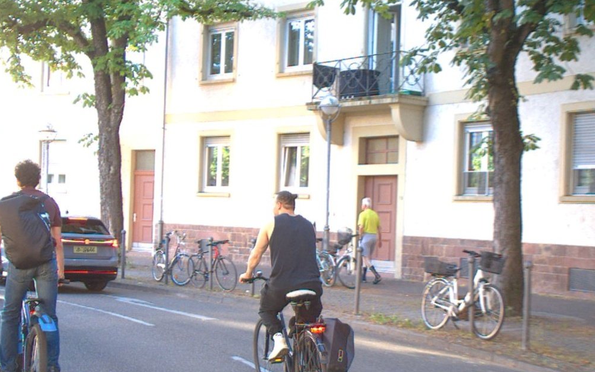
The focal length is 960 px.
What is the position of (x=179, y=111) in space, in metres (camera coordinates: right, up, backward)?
(-3.44, 2.07, -28.18)

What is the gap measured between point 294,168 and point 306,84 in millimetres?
2264

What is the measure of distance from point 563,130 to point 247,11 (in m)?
8.27

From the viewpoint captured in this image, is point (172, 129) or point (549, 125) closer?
point (549, 125)

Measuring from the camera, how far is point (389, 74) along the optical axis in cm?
2416

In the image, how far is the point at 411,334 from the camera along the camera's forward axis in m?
13.2

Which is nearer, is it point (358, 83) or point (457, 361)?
point (457, 361)

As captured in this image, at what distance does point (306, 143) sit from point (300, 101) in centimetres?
105

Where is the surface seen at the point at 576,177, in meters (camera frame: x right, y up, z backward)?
(5.31, 0.14, -18.37)

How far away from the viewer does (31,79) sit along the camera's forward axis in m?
31.6

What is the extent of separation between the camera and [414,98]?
21.4m

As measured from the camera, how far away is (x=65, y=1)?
25580 mm

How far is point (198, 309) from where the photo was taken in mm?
15980

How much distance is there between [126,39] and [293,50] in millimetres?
4561

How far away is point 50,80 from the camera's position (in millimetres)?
31620

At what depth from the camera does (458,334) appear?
12.7 meters

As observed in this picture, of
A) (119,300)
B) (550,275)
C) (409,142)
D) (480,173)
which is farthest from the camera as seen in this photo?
(409,142)

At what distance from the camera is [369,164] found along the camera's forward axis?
23122 mm

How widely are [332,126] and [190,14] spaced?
4.30 meters

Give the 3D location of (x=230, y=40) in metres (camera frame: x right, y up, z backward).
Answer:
(-1.92, 3.96, -27.73)

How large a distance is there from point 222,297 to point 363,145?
22.7 feet

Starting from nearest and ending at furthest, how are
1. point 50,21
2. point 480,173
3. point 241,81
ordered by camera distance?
point 480,173 < point 50,21 < point 241,81
